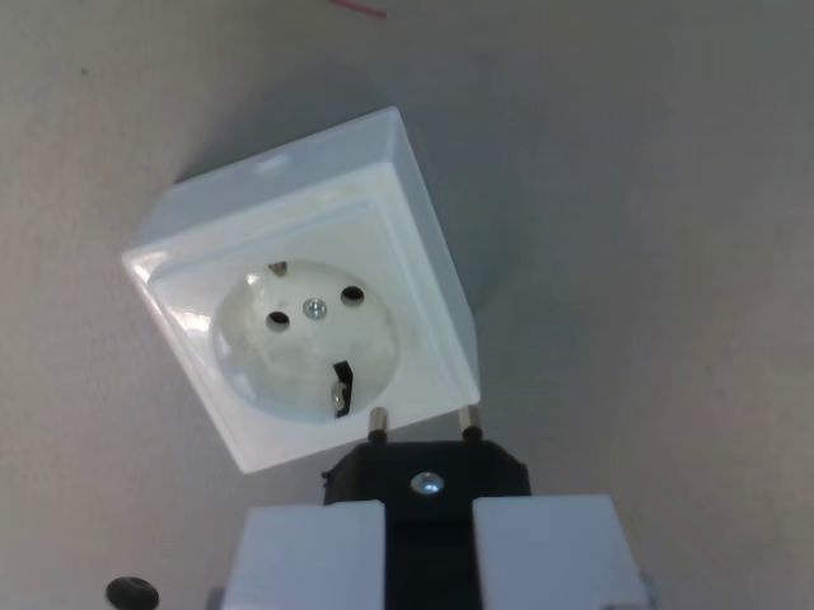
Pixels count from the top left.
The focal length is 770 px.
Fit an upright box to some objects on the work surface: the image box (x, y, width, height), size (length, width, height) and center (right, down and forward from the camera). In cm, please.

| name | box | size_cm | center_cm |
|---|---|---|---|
| white power socket | [122, 108, 357, 365] | [5.8, 5.8, 5.5] | [-1.9, -0.6, 17.9] |

